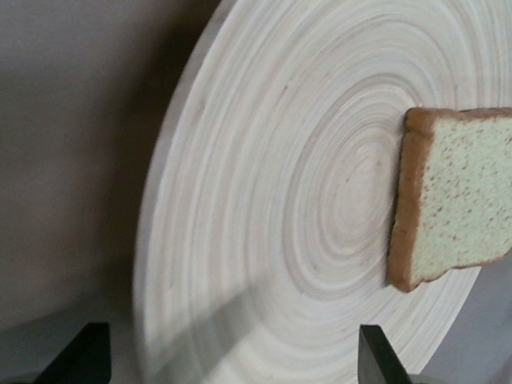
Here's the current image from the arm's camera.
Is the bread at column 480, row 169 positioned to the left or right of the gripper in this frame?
The bread at column 480, row 169? right.
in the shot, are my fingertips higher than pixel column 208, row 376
Yes.
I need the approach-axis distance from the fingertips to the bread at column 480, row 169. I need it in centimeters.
Approximately 10.4 centimeters.
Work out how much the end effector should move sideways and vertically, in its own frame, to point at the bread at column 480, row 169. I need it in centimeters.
The gripper should go 14.7 centimeters right and 5.6 centimeters up.
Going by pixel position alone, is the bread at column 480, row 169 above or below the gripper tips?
In the shot, the bread at column 480, row 169 is above the gripper tips.
